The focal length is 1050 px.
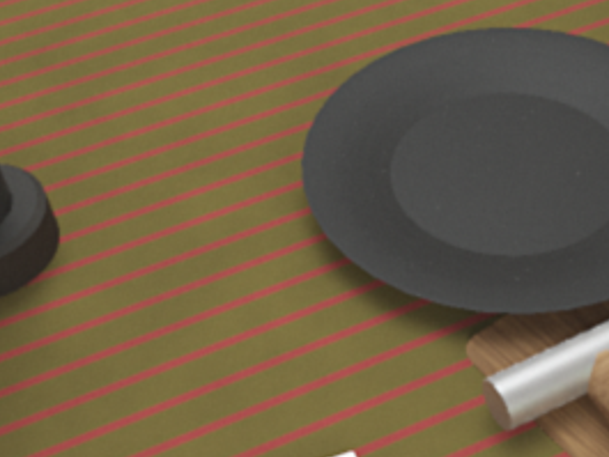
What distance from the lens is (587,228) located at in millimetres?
576

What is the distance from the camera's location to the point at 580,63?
66.3cm

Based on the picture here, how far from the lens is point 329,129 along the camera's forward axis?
0.639m

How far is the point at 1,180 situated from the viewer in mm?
579

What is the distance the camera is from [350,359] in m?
0.536

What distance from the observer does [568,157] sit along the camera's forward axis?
617 millimetres
